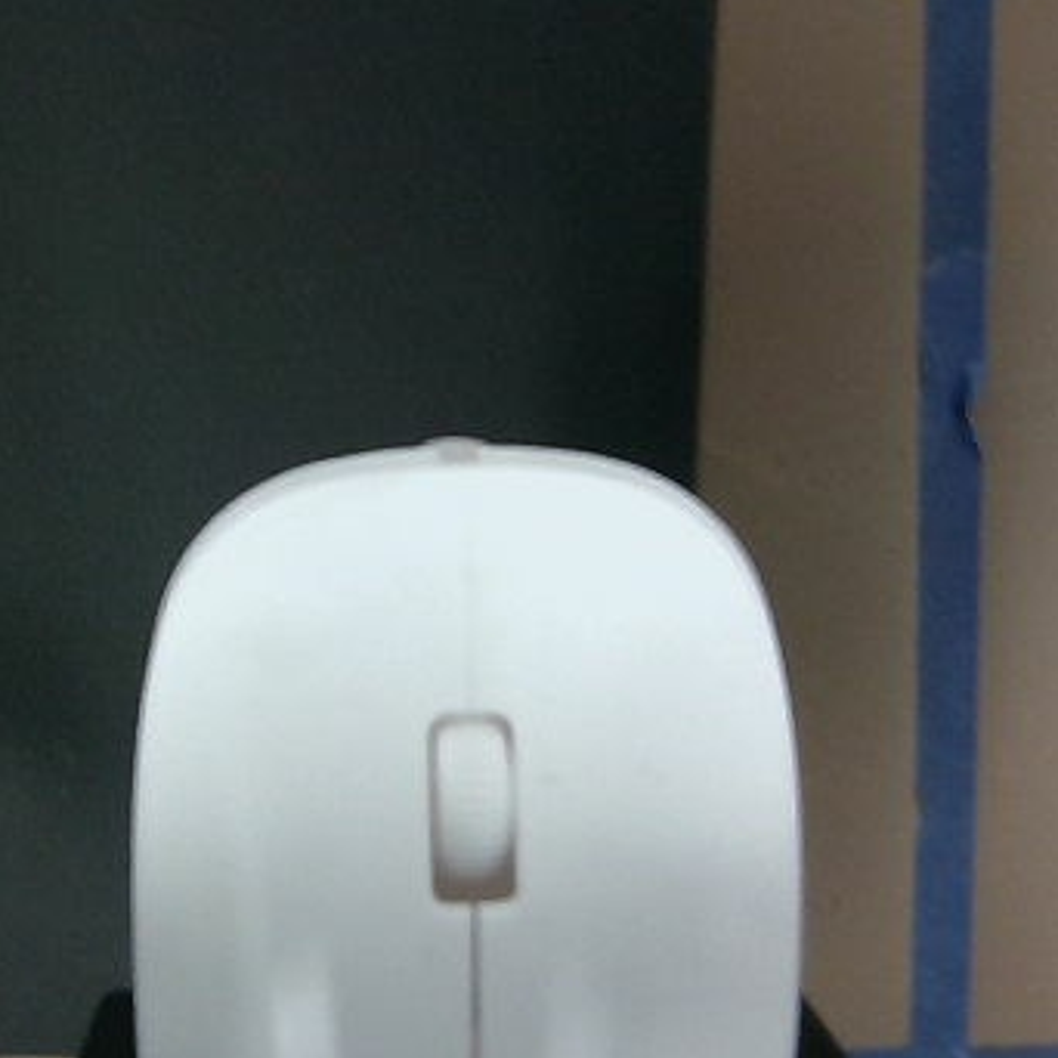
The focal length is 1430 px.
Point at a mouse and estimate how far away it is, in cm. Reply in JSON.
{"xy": [468, 821], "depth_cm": 13.1}
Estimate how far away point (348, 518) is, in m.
0.129
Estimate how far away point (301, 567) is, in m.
0.130
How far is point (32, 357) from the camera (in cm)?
22.3
